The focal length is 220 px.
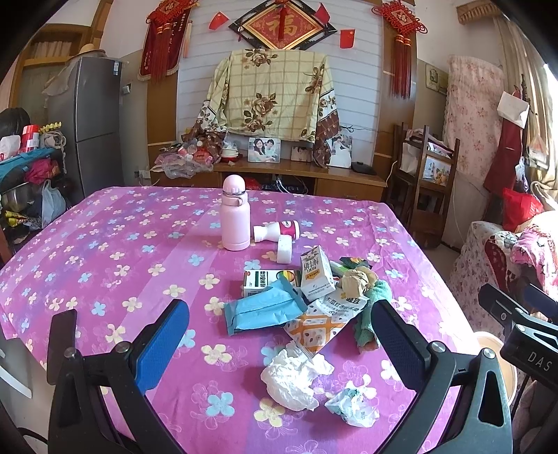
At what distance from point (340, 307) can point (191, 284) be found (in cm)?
27.3

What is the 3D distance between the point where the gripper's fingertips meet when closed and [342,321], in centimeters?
18.0

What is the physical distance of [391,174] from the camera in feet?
5.246

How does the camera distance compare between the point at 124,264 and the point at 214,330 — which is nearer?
the point at 214,330

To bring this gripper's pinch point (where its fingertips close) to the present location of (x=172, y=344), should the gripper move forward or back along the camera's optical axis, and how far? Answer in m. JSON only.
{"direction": "back", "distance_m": 0.046}

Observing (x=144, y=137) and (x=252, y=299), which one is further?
(x=144, y=137)

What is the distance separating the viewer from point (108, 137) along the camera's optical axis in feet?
3.990

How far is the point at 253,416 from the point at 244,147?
1717 mm

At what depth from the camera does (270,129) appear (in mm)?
1510

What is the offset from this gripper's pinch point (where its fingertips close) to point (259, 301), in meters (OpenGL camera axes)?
(-0.028, -0.058, -0.185)

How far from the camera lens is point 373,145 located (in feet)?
5.221

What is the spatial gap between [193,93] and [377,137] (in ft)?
5.321

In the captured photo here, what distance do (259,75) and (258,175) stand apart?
80.1cm

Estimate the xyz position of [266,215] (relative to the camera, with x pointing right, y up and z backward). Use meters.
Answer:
(-0.035, 0.075, -0.666)

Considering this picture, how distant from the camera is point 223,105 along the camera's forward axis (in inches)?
54.32

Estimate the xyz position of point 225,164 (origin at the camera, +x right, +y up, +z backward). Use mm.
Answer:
(-390, 555, -1481)

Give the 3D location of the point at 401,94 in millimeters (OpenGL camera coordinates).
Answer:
(1061, 1254, -1301)

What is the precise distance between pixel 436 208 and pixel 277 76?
5.305ft

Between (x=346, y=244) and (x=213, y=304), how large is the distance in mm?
370

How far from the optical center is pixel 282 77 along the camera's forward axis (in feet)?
4.142

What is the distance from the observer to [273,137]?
1.545 m

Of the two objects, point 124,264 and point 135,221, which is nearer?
point 124,264

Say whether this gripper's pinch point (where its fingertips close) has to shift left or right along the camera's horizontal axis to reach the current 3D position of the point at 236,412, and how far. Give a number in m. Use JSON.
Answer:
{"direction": "left", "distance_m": 0.050}

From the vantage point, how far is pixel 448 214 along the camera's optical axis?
1.337 metres

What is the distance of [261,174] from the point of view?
5.131 feet

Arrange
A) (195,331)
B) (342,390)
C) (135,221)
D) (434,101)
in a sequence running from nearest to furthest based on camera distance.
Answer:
(342,390), (195,331), (135,221), (434,101)

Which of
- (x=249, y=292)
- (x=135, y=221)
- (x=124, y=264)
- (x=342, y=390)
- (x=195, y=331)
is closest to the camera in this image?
(x=342, y=390)
